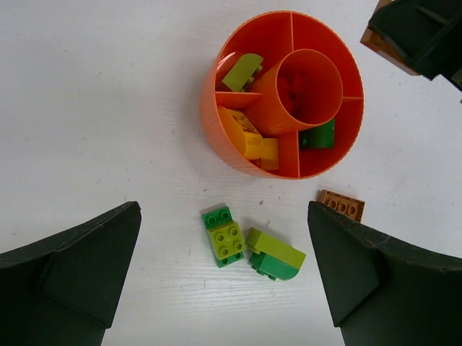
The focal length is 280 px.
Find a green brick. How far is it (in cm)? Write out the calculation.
Pixel: (219, 216)
Endpoints: (203, 222), (230, 213)
Size in pixels = √((230 − 203)² + (222 − 213)²) = 28 px
True size ≈ 3.1 cm
Distance from the camera = focal length × true size ÷ size in pixels = 280 × 3.1 ÷ 28 = 31.0 cm
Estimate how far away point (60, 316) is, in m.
0.08
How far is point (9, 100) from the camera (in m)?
0.26
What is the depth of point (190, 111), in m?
0.31
